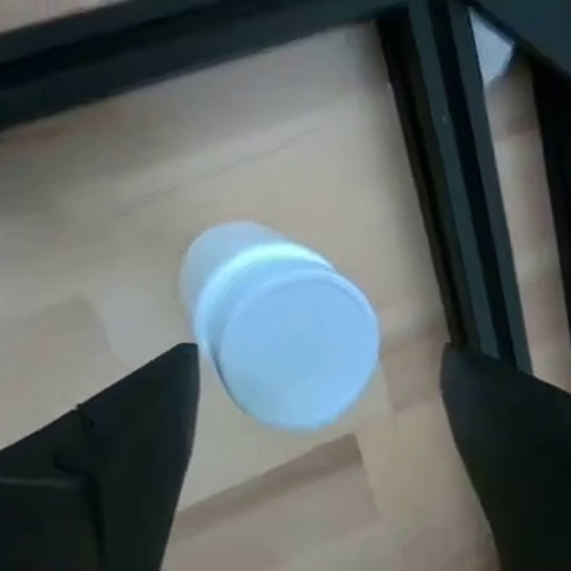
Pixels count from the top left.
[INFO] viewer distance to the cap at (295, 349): 10.8 cm
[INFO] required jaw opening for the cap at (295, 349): 3.2 cm
